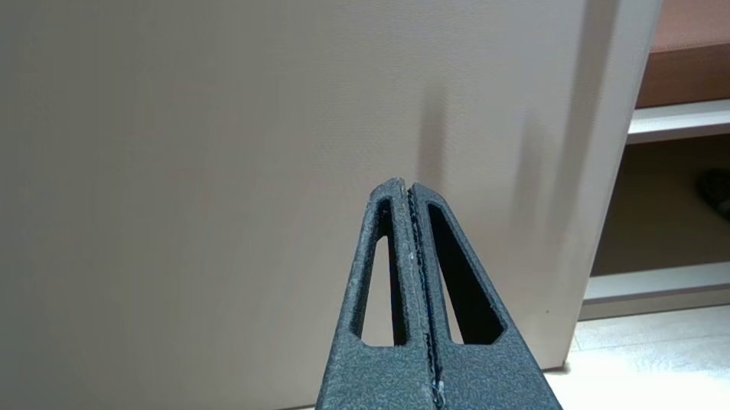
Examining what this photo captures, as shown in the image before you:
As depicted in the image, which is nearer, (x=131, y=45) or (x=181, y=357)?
(x=131, y=45)

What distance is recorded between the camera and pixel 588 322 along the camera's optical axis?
94.4cm

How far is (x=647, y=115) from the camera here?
70.2 cm

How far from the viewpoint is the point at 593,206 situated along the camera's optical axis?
2.110 ft

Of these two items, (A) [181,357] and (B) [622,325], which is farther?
(B) [622,325]

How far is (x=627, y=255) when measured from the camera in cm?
99.2

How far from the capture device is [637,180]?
1.124 meters

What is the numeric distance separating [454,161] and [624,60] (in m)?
0.199

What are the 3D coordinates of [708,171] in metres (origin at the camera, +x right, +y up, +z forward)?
(0.768, 0.074, 1.116)

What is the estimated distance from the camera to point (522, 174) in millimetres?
595

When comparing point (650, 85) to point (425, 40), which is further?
point (650, 85)

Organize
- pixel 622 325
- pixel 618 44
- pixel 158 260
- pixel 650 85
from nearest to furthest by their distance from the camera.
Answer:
pixel 618 44 < pixel 158 260 < pixel 650 85 < pixel 622 325

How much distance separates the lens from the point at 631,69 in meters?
0.525

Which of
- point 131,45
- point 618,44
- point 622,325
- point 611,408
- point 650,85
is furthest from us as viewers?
point 622,325

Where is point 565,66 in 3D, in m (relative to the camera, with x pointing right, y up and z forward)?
(0.204, 0.141, 0.512)

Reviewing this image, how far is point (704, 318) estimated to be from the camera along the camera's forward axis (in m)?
0.921

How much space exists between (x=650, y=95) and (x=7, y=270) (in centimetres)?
87.1

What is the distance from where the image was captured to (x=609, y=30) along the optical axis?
1.620 ft

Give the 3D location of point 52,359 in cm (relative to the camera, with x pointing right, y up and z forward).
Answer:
(-45.2, -22.3, 71.3)

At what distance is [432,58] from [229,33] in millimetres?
192

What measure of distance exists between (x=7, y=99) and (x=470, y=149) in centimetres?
46.5

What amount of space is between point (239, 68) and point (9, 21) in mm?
192

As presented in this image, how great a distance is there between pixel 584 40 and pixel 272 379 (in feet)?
2.137
